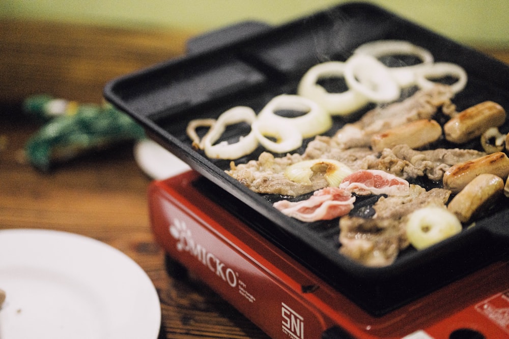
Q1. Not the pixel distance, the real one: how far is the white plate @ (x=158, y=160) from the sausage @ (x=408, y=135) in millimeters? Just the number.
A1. 317

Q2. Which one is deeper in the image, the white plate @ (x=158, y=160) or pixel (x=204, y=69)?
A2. white plate @ (x=158, y=160)

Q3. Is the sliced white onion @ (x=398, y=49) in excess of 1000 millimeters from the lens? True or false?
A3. False

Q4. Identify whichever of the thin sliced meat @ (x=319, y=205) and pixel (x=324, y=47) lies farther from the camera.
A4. pixel (x=324, y=47)

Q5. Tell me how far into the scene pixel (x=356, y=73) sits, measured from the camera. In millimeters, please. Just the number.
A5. 836

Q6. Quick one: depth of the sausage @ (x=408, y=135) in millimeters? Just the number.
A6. 735

